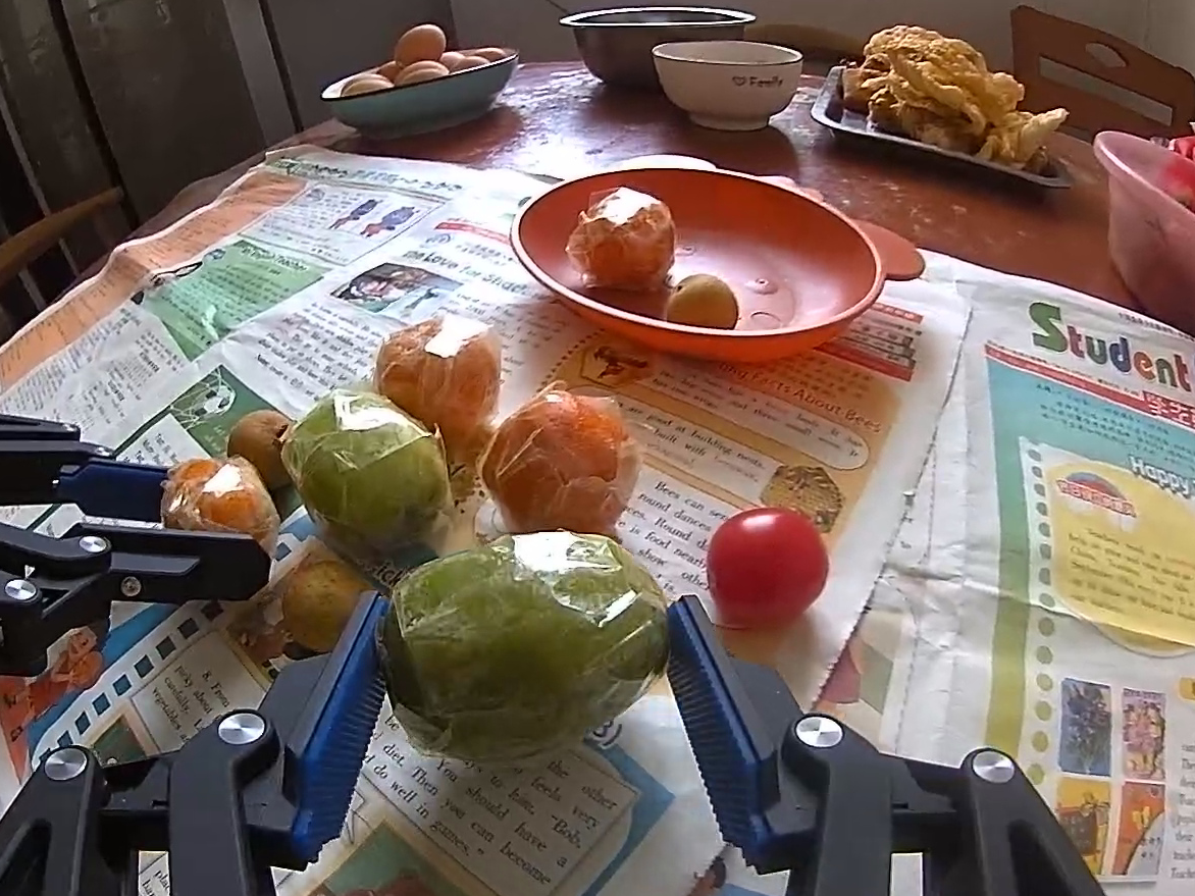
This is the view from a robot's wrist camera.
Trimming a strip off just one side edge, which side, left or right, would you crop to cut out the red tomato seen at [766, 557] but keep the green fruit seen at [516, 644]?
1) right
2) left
1
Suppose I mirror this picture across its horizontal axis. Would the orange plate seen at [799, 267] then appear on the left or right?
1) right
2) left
1
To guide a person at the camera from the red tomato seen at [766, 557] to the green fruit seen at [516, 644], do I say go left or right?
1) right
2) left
2
